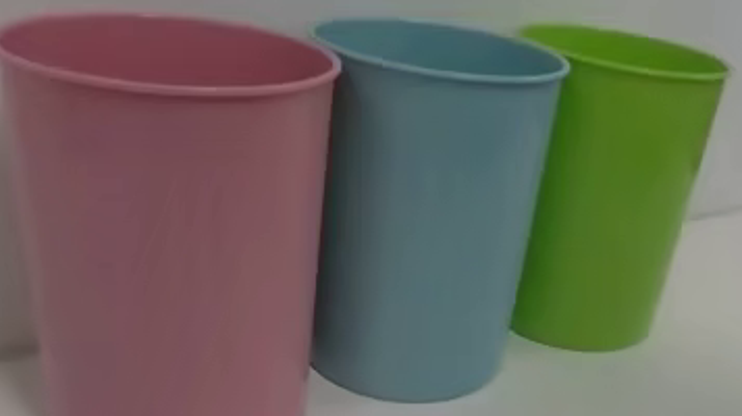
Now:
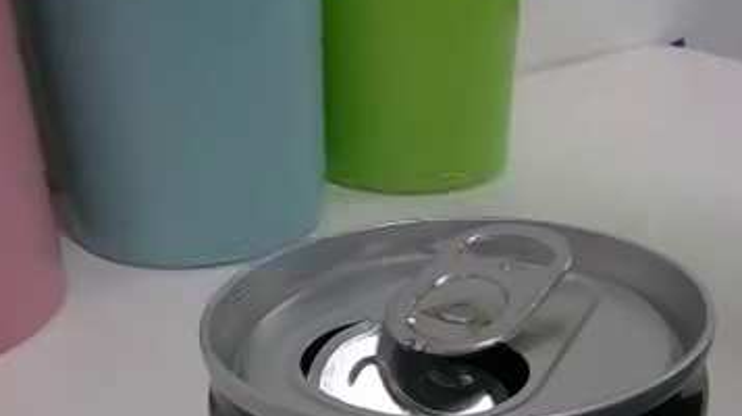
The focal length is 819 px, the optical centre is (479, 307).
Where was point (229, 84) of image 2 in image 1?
[463, 272]
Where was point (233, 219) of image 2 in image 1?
[442, 369]
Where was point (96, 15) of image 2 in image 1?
[378, 215]
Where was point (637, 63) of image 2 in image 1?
out of view
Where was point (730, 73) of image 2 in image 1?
out of view
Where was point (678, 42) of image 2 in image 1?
out of view
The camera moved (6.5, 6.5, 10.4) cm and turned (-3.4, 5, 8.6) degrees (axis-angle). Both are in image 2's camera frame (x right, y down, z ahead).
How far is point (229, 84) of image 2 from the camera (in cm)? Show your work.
In image 1: (463, 272)
Lens distortion: small
With the camera's turn undone = (463, 272) rotated by (3.4, -5, -8.6) degrees = (382, 231)
Shift in x = 382 - 229 = 153 px
Pixels from centre = 382 - 479 = -97 px
Depth = (focal length × move right - pixels from centre × move ahead) / shift = (819 × 6.5 - (-97) × 10.4) / 153 = (5323.5 - (-1008.8)) / 153 = 6332.3 / 153 = 41.4 cm
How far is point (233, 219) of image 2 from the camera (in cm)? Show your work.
In image 1: (442, 369)
Lens distortion: small
With the camera's turn undone = (442, 369) rotated by (3.4, -5, -8.6) degrees = (377, 331)
Shift in x = 377 - 233 = 144 px
Pixels from centre = 377 - 479 = -102 px
Depth = (focal length × move right - pixels from centre × move ahead) / shift = (819 × 6.5 - (-102) × 10.4) / 144 = (5323.5 - (-1060.8)) / 144 = 6384.3 / 144 = 44.3 cm
